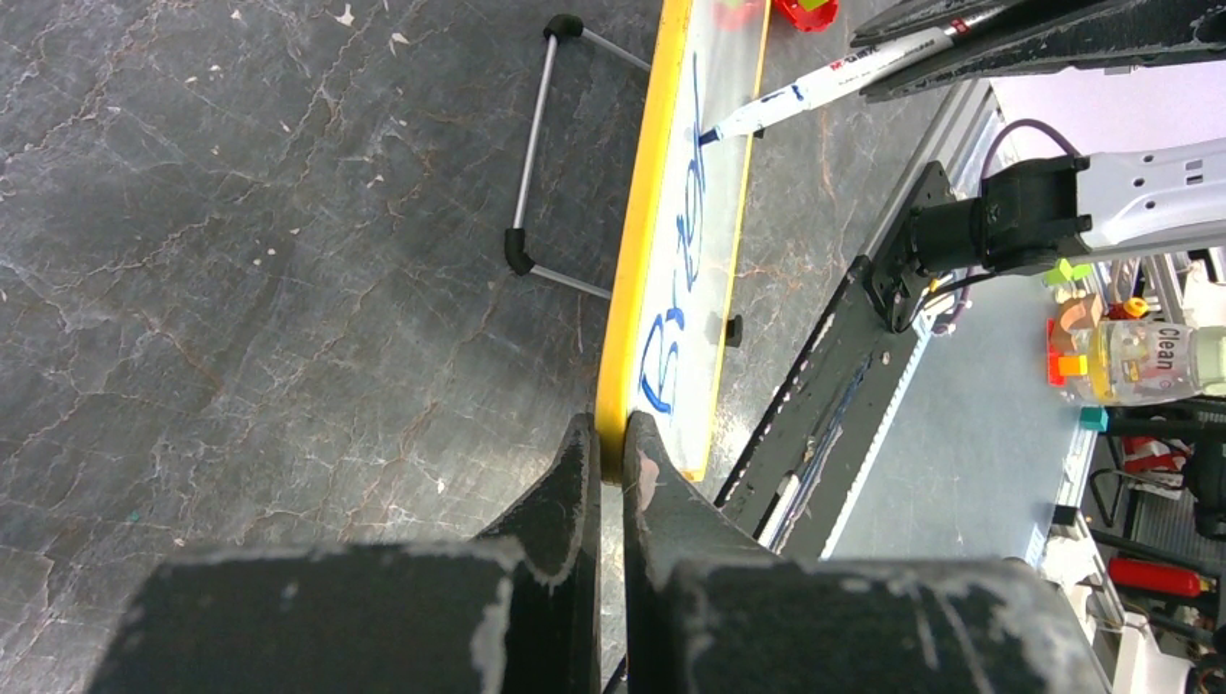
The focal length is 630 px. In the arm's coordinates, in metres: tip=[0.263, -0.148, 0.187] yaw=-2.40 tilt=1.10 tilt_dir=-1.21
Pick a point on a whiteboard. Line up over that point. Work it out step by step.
Whiteboard: pixel (652, 307)
Where the gripper would land: (393, 419)
Offset right in the image ~ 0.002 m
Offset up in the image ~ 0.028 m
Image right, in the arm's axes = (cos(yaw), sin(yaw)) = (cos(-2.40), sin(-2.40)) = (-0.737, -0.675)
Image up, in the arm's axes = (-sin(yaw), cos(yaw)) = (0.675, -0.737)
Move = offset right * image right + offset up * image up = 0.002 * (-0.737, -0.675) + 0.028 * (0.675, -0.737) = (0.017, -0.022) m
New position = tip + move = (0.263, -0.148) + (0.017, -0.022) = (0.280, -0.170) m
Length of the move = sqrt(0.017**2 + (-0.022)**2) = 0.028 m
Lined up already (within 0.02 m)? 0.028 >= 0.02, so no
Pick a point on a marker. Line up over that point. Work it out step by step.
Marker: pixel (879, 58)
Where the gripper would land: (393, 419)
Offset right in the image ~ 0.074 m
Offset up in the image ~ 0.104 m
Image right, in the arm's axes = (cos(yaw), sin(yaw)) = (cos(-2.40), sin(-2.40)) = (-0.737, -0.675)
Image up, in the arm's axes = (-sin(yaw), cos(yaw)) = (0.675, -0.737)
Move = offset right * image right + offset up * image up = 0.074 * (-0.737, -0.675) + 0.104 * (0.675, -0.737) = (0.016, -0.127) m
New position = tip + move = (0.263, -0.148) + (0.016, -0.127) = (0.279, -0.275) m
Length of the move = sqrt(0.016**2 + (-0.127)**2) = 0.128 m
Lined up already (within 0.02 m)? 0.128 >= 0.02, so no
